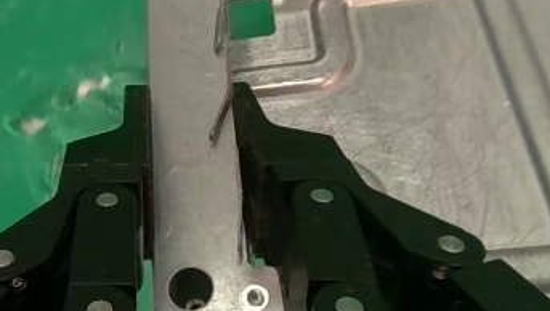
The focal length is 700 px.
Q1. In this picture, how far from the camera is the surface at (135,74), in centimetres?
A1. about 21.3 cm

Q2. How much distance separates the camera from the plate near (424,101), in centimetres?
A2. about 18.9 cm

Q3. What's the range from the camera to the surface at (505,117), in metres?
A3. about 0.186 m

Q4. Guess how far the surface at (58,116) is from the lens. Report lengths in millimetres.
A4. about 215 mm

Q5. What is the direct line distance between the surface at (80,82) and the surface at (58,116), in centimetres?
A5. about 1.3 cm

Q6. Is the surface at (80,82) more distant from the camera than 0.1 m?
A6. yes

